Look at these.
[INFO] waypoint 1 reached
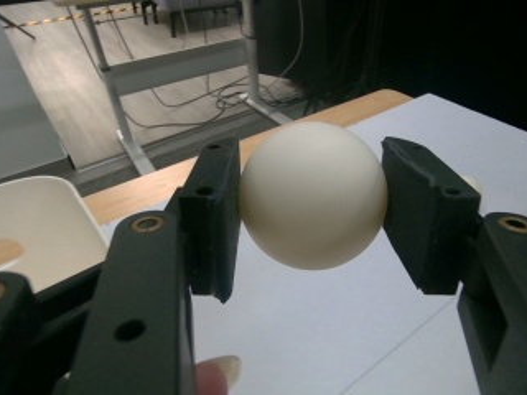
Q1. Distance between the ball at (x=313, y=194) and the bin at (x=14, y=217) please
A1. Approximately 237 mm

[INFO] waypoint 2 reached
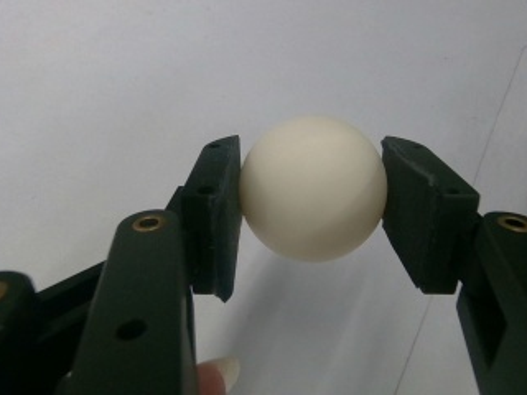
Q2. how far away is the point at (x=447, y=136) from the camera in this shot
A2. Approximately 197 mm

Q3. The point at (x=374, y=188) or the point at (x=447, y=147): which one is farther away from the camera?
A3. The point at (x=447, y=147)

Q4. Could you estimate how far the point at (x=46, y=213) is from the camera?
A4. Approximately 156 mm

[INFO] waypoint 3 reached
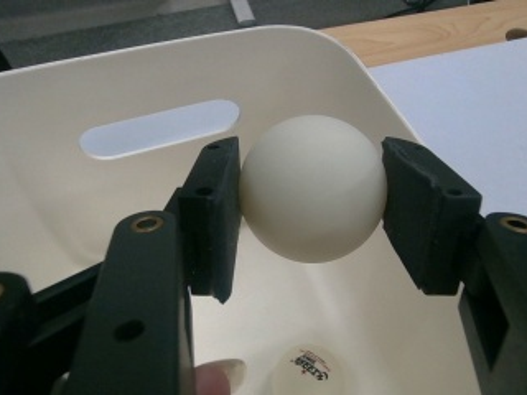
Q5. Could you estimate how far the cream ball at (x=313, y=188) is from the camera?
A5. Approximately 99 mm

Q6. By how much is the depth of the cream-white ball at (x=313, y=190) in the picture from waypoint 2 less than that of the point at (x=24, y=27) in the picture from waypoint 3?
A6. 1310 mm

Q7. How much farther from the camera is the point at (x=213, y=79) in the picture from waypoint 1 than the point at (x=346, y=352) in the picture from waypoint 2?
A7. 2429 mm

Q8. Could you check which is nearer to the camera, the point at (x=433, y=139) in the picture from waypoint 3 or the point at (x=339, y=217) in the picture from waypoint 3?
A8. The point at (x=339, y=217) in the picture from waypoint 3

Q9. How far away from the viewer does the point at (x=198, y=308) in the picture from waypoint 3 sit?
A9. Approximately 243 mm

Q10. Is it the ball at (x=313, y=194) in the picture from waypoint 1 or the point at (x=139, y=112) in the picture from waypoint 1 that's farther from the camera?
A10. The point at (x=139, y=112) in the picture from waypoint 1

